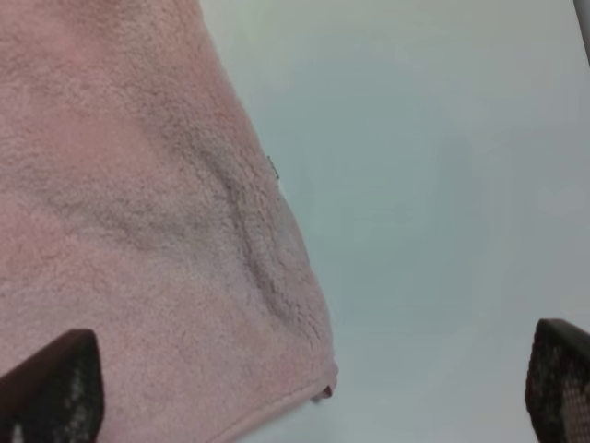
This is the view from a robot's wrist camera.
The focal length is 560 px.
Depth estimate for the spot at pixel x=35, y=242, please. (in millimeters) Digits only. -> 186
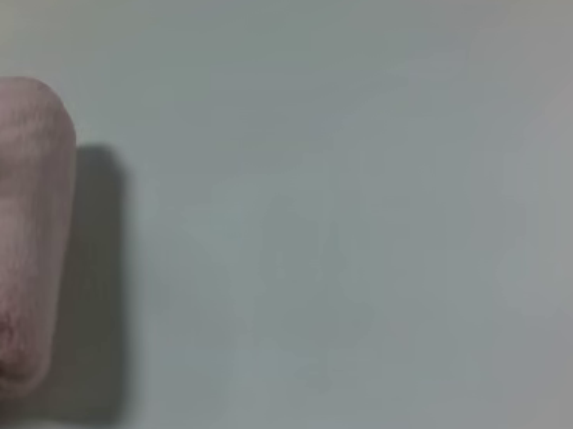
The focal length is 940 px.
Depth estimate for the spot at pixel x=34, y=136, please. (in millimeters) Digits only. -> 414
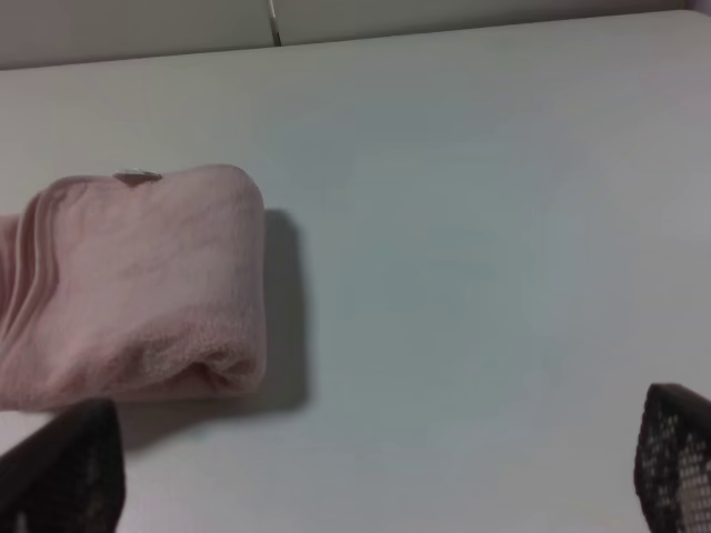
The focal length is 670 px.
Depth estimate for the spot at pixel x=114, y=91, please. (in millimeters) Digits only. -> 628
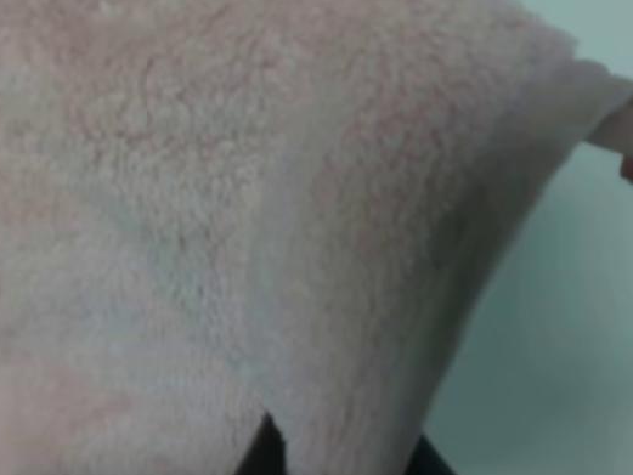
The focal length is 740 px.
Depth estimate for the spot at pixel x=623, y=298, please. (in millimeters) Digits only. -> 311
